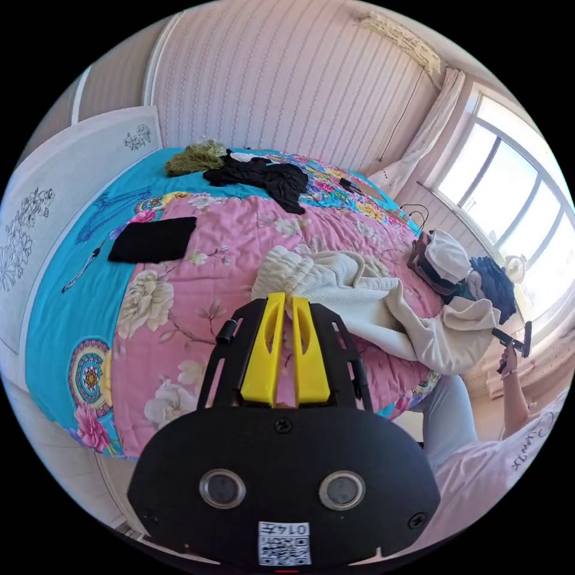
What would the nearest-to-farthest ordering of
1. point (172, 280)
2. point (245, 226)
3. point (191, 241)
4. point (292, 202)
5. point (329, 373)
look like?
1. point (329, 373)
2. point (172, 280)
3. point (191, 241)
4. point (245, 226)
5. point (292, 202)

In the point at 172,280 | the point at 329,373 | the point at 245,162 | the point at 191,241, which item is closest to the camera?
the point at 329,373

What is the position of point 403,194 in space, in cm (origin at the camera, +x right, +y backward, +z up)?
(149.0, -169.0, 129.6)

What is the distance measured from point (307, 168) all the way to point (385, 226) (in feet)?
2.737

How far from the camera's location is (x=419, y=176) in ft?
4.721

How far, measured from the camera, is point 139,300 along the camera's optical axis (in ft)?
1.028

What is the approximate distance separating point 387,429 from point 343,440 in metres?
0.018

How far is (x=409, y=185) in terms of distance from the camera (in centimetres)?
158.9

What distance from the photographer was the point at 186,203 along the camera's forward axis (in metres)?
0.551

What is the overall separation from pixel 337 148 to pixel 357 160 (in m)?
0.313

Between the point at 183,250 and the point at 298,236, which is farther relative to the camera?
the point at 298,236

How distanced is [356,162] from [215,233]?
2068 millimetres

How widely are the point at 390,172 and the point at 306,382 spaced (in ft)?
8.017

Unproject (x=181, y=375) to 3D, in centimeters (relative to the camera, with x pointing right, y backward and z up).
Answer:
(-20.9, -25.9, -15.7)

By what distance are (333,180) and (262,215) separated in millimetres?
960

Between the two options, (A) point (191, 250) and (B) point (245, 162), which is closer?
(A) point (191, 250)

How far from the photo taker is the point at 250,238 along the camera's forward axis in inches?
20.47

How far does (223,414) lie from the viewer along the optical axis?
0.048 meters

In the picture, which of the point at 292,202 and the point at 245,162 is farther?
the point at 245,162

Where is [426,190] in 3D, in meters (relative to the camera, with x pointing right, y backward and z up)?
(1.676, -1.436, 1.271)

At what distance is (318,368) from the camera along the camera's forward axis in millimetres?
72

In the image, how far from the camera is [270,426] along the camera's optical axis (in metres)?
0.045

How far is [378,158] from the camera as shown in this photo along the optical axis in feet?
5.018
